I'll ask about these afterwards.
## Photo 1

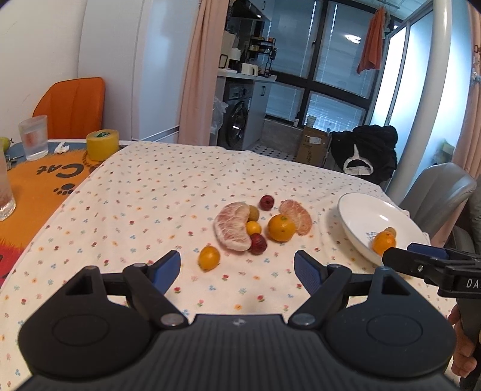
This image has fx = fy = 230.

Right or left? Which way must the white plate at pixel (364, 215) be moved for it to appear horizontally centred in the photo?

left

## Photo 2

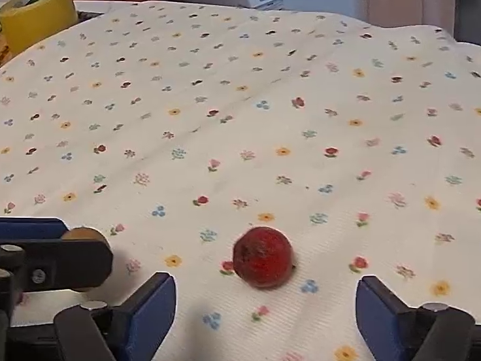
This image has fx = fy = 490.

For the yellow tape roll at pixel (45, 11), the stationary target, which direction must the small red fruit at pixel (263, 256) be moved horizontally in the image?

left

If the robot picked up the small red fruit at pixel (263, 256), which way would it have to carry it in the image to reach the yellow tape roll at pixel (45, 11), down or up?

up

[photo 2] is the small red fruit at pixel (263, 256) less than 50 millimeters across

yep

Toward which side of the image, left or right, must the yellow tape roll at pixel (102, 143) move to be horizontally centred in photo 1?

right

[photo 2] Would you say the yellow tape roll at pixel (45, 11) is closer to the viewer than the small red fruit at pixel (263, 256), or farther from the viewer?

farther

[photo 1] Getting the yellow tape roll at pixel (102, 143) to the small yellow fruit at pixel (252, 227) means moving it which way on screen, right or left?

right

